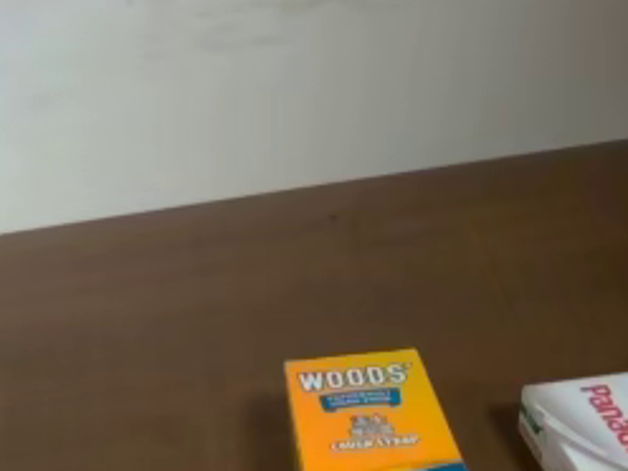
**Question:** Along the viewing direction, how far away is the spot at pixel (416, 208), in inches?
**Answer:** roughly 23.0 in

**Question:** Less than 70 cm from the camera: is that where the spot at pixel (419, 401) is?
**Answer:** yes

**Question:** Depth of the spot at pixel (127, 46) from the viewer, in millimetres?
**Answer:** roughly 572 mm

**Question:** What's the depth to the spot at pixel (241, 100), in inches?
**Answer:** roughly 23.8 in

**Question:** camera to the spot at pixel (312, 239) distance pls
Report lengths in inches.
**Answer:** roughly 21.8 in

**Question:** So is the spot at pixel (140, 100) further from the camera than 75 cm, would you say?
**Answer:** no

